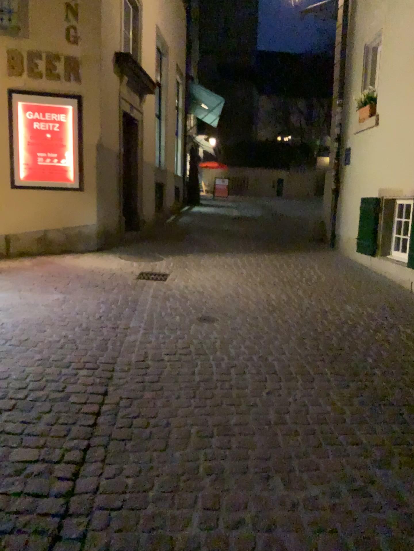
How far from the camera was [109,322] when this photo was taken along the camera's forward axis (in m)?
3.85

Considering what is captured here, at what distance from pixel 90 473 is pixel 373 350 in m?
2.29

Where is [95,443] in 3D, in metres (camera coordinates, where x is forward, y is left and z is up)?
(2.18, 0.53, -0.83)

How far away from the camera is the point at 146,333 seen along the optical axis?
3.66 m

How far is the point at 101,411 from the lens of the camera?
2479mm

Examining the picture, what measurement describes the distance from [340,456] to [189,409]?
0.83 m

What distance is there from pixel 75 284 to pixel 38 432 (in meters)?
2.85

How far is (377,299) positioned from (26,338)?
3466 mm

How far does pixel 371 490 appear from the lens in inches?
74.6

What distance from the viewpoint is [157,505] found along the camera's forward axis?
5.89 feet

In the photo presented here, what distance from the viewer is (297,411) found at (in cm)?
253

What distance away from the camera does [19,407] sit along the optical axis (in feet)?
8.00

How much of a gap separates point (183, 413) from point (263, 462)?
1.89ft

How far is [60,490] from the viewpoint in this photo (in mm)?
1855

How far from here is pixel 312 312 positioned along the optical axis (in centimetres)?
434

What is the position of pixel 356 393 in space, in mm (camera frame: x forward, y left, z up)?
(2736, -889, -741)

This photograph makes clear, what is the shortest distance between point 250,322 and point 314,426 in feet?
5.44

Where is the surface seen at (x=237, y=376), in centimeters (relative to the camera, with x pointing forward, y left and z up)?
(295, -20, -69)
